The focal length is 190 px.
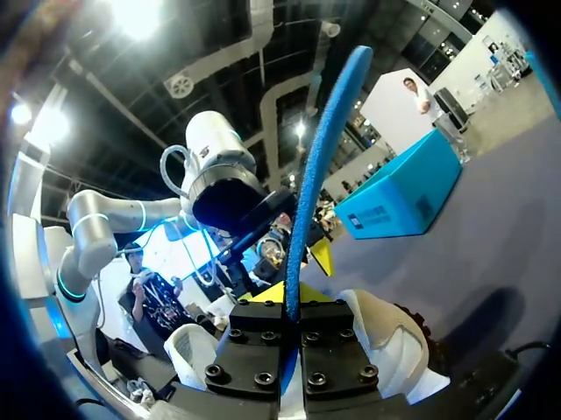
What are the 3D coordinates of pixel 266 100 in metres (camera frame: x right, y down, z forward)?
(-0.934, -4.045, 5.530)

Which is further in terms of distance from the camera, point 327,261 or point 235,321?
point 327,261

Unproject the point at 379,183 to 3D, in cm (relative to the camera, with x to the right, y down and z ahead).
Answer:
(18.0, -6.6, 35.0)

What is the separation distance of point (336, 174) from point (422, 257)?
7942mm

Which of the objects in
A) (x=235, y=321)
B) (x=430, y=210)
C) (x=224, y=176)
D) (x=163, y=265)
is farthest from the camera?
(x=163, y=265)

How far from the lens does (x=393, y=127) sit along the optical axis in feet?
15.782

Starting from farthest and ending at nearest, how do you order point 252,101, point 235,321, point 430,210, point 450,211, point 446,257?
point 252,101, point 430,210, point 450,211, point 446,257, point 235,321

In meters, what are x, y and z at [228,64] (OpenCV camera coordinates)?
(-1.893, -4.451, 3.822)

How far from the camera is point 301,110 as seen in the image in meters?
6.618

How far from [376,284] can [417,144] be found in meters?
0.458

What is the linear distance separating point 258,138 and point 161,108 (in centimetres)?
395.9

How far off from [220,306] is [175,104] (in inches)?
231.61

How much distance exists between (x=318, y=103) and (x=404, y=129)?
146.57 inches

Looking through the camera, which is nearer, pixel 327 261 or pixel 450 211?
pixel 327 261

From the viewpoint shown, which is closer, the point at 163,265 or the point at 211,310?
the point at 163,265

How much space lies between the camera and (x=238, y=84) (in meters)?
4.606

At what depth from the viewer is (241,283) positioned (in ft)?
0.677

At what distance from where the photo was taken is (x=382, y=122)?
506.3 centimetres

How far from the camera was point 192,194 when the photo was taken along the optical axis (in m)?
0.173

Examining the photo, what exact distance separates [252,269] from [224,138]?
2875mm

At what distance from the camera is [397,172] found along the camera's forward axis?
31.3cm

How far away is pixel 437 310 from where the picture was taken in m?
0.139

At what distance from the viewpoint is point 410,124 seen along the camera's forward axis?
4.219m
